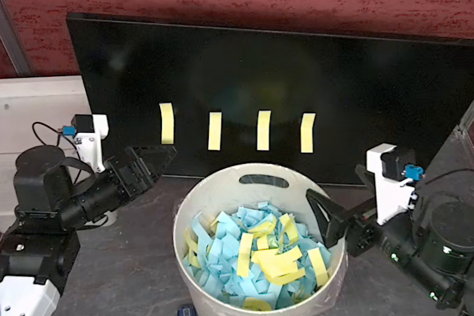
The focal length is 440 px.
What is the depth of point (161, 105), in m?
0.707
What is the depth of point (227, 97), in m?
0.956
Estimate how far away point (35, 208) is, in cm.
52.5
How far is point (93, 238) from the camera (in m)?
0.990
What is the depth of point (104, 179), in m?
0.617
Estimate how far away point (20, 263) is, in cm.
50.1
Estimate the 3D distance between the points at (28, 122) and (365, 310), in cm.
71.9
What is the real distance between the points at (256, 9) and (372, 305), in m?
0.693
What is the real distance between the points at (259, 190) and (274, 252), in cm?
12.7
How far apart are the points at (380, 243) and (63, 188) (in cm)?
39.8
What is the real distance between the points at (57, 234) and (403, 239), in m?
0.445
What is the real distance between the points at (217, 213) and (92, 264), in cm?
34.0
